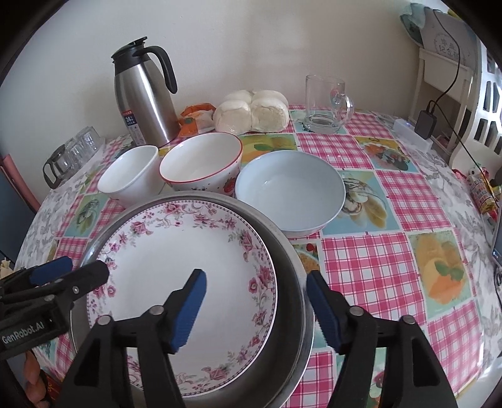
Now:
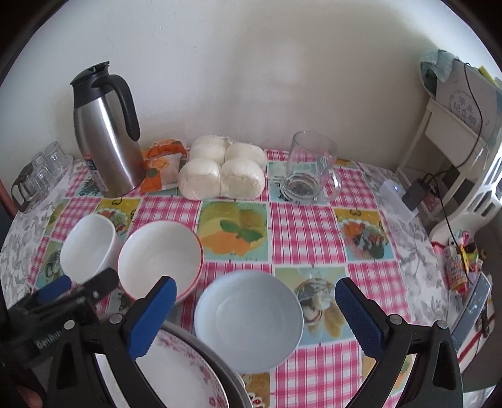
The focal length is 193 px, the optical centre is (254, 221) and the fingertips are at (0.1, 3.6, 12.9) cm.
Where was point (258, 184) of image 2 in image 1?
[283, 113]
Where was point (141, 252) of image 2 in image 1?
[186, 161]
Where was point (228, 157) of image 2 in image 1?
[255, 98]
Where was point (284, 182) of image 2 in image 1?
[306, 120]
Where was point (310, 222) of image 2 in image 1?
[334, 143]
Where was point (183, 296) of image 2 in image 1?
[225, 171]
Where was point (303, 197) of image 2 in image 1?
[325, 125]
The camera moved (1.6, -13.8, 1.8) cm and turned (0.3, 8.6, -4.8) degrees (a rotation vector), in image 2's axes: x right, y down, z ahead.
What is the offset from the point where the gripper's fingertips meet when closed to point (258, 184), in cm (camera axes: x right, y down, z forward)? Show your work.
Match in image 1: (283, 113)
Lens distortion: too large to triangulate
Estimated depth ≈ 30.9 cm
Right of the camera = (x - centre x) × depth / focal length = (258 - 254) × 30.9 / 193 = 0.6 cm
Down from the camera = (y - centre y) × depth / focal length = (184 - 221) × 30.9 / 193 = -5.9 cm
Offset = (right, down, depth) - fingertips = (0.6, -5.9, 30.9) - (0.1, 3.6, 12.9) = (0.5, -9.5, 18.0) cm
If I closed now, would that point be between the fingertips? no
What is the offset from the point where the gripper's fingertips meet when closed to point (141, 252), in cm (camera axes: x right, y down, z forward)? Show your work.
Match in image 1: (186, 161)
Lens distortion: too large to triangulate
Estimated depth ≈ 23.4 cm
Right of the camera ≈ -15.7 cm
Down from the camera ≈ 4.4 cm
Offset = (right, down, depth) - fingertips = (-15.7, 4.4, 23.4) - (0.1, 3.6, 12.9) = (-15.8, 0.8, 10.5) cm
If I closed now, would that point be between the fingertips? no
